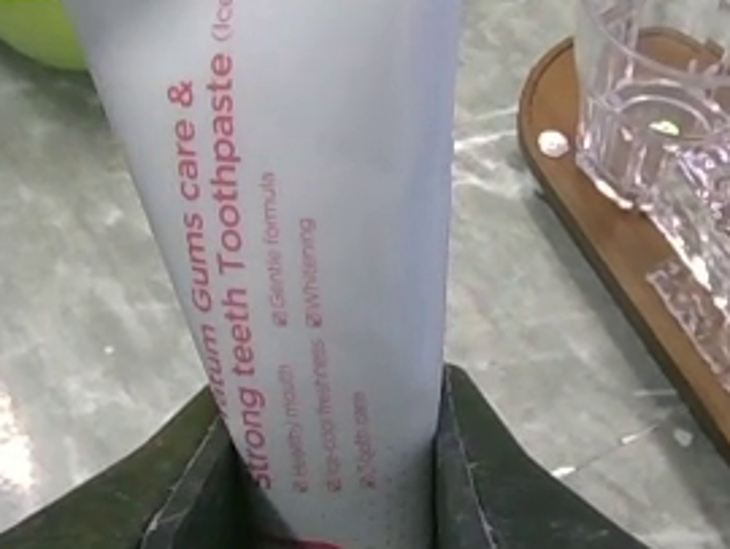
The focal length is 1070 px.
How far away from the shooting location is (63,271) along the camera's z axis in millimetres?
433

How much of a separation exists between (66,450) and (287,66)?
12.87 inches

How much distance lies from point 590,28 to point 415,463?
0.249 metres

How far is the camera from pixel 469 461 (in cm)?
10.4

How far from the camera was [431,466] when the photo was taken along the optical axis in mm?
124

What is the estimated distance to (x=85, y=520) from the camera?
89mm

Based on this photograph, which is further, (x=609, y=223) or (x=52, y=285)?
(x=52, y=285)

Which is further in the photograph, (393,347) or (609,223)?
(609,223)

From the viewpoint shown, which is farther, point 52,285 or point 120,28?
point 52,285

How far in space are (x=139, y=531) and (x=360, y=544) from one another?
0.143ft

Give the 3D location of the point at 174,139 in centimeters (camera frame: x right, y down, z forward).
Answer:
(-1.8, -1.3, 10.1)

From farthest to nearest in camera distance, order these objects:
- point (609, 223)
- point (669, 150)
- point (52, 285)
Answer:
point (52, 285)
point (609, 223)
point (669, 150)

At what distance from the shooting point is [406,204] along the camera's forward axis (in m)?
0.105

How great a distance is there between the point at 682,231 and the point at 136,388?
208 mm

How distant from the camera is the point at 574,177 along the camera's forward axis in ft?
1.346

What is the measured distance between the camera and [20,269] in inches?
17.13

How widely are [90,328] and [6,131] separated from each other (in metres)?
0.111

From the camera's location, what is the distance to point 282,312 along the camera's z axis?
0.109 meters

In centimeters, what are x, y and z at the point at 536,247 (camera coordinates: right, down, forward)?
(6.9, -1.1, 42.6)

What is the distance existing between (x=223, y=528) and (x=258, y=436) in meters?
0.014

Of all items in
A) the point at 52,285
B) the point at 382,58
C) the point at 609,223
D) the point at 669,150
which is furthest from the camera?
the point at 52,285

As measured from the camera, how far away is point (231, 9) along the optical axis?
3.74 inches

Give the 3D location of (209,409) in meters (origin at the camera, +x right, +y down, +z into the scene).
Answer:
(-0.018, 0.015, 0.121)
